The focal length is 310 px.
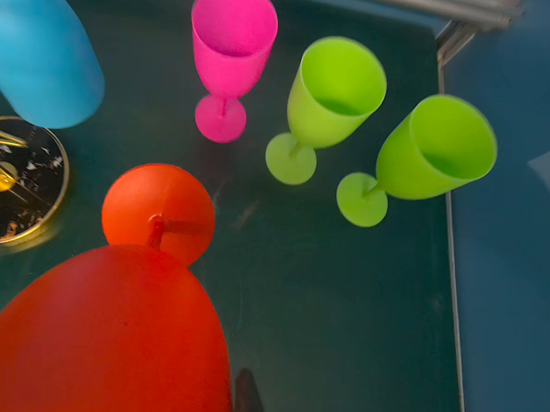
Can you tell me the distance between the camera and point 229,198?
1.379ft

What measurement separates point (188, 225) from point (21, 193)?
31.6 centimetres

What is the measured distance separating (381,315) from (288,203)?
0.586 feet

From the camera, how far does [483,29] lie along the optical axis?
0.57 m

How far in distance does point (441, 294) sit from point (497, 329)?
8.2cm

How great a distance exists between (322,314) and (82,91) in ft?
1.15

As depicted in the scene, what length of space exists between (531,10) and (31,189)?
704 mm

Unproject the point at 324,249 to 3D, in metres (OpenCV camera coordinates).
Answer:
(0.062, 0.054, 0.435)

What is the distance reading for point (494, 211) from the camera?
0.50 metres

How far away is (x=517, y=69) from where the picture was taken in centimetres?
50.8

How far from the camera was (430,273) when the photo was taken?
0.46 metres

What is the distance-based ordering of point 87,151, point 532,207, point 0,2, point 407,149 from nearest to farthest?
1. point 0,2
2. point 407,149
3. point 87,151
4. point 532,207

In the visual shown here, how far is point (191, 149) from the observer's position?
1.400ft

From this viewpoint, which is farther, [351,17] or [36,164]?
[351,17]

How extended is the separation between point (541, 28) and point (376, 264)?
36.5cm

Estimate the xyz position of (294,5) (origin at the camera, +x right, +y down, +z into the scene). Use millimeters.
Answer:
(27, -315, 545)

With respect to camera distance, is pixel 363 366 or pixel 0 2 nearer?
pixel 0 2

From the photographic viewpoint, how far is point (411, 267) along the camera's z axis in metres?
0.46

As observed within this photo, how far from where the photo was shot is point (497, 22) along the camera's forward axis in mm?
545

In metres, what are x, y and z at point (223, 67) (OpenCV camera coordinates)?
(-0.052, -0.125, 0.300)

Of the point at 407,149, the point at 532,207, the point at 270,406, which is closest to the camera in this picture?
the point at 407,149

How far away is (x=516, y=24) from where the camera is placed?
52.1 cm

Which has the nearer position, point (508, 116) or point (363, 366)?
point (363, 366)
